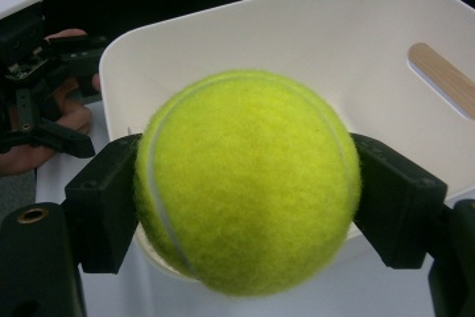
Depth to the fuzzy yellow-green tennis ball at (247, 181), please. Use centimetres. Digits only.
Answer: 7.2
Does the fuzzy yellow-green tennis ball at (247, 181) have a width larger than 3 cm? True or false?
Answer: True.
